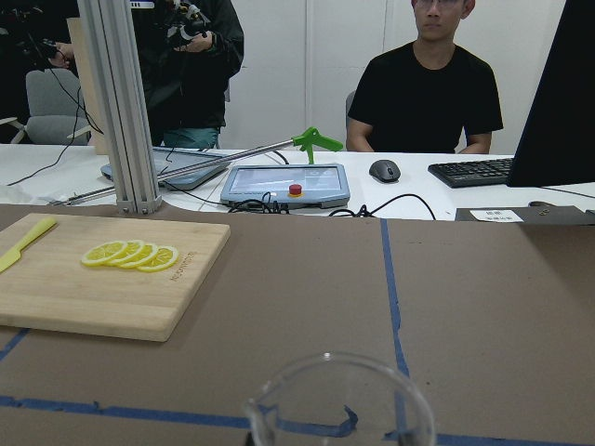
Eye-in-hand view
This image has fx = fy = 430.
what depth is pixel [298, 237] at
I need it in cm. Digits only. 64.2
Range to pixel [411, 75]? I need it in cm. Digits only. 150.6
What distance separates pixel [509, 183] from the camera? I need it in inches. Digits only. 28.4
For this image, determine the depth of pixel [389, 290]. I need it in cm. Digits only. 52.1
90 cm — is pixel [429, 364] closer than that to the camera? yes
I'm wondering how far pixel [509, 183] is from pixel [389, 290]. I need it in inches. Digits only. 13.7
